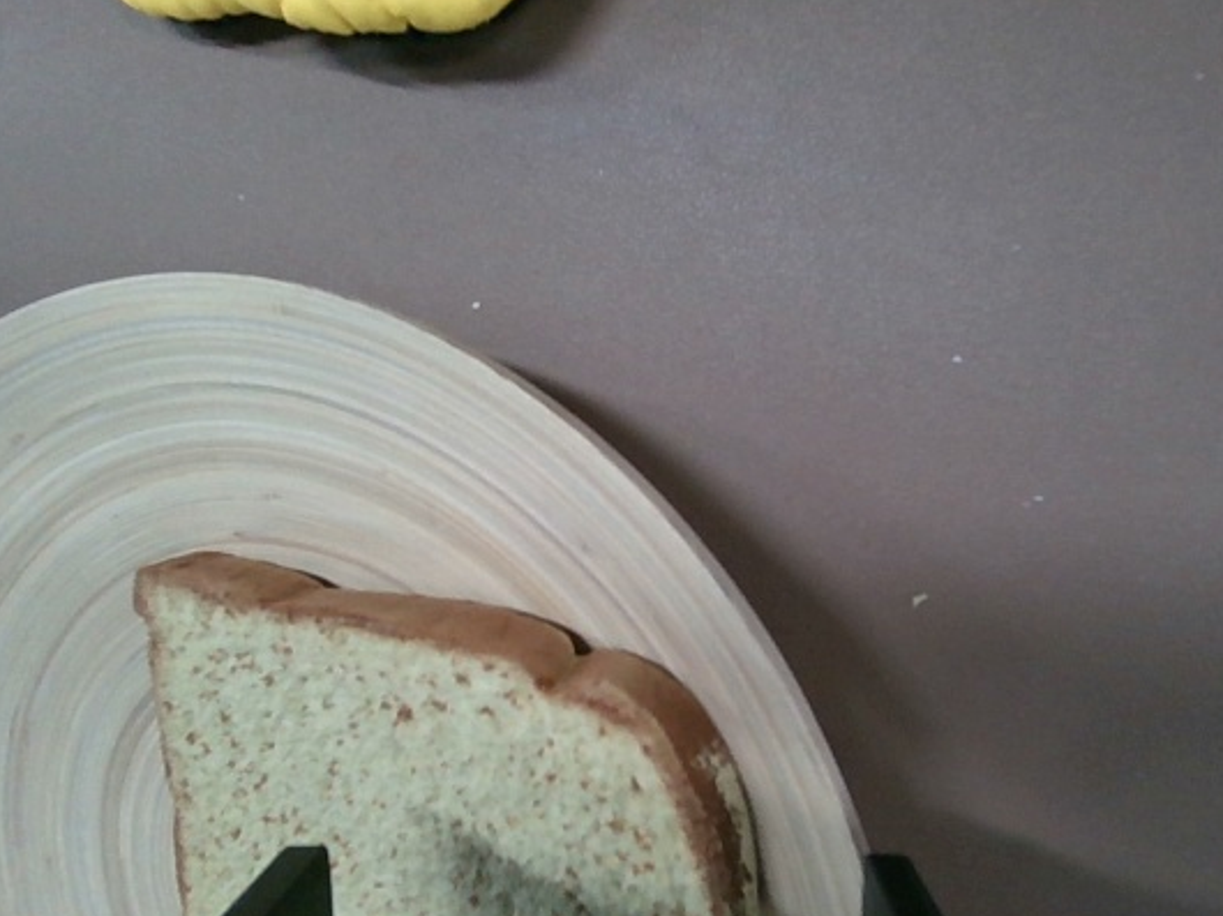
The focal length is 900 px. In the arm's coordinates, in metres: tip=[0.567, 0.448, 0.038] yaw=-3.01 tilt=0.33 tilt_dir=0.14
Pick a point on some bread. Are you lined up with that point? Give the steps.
Bread: at (524, 801)
Going straight down, the gripper lands at: (603, 871)
Offset right in the image ≈ -0.015 m
Offset up in the image ≈ 0.012 m
Image right, in the arm's axes = (cos(yaw), sin(yaw)) = (cos(-3.01), sin(-3.01)) = (-0.991, -0.131)
Image up, in the arm's axes = (-sin(yaw), cos(yaw)) = (0.131, -0.991)
Move = offset right × image right + offset up × image up = -0.015 × (-0.991, -0.131) + 0.012 × (0.131, -0.991) = (0.016, -0.010) m
Target = tip + move = (0.567, 0.448) + (0.016, -0.010) = (0.583, 0.438) m
Length of the move = √(0.016² + (-0.010)²) = 0.019 m
Lined up (within 0.02 m)? 0.019 < 0.02, so yes
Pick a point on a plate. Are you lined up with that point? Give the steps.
Plate: at (134, 421)
Going straight down, the gripper lands at: (603, 871)
Offset right in the image ≈ -0.111 m
Offset up in the image ≈ 0.084 m
Image right, in the arm's axes = (cos(yaw), sin(yaw)) = (cos(-3.01), sin(-3.01)) = (-0.991, -0.131)
Image up, in the arm's axes = (-sin(yaw), cos(yaw)) = (0.131, -0.991)
Move = offset right × image right + offset up × image up = -0.111 × (-0.991, -0.131) + 0.084 × (0.131, -0.991) = (0.121, -0.069) m
Target = tip + move = (0.567, 0.448) + (0.121, -0.069) = (0.688, 0.379) m
Length of the move = √(0.121² + (-0.069)²) = 0.139 m
Lined up (within 0.02 m)? 0.139 ≥ 0.02, so no
